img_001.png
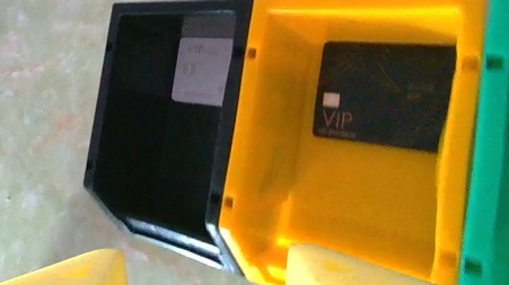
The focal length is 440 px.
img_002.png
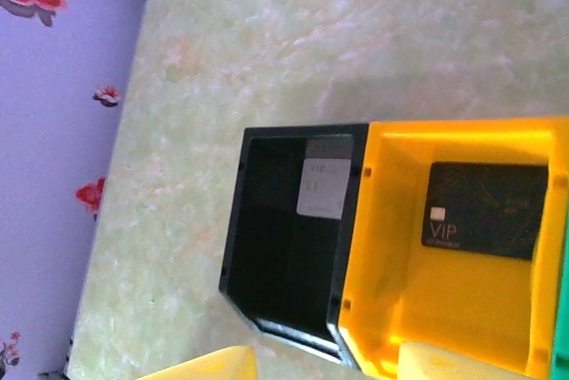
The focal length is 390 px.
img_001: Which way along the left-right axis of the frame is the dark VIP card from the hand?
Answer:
right
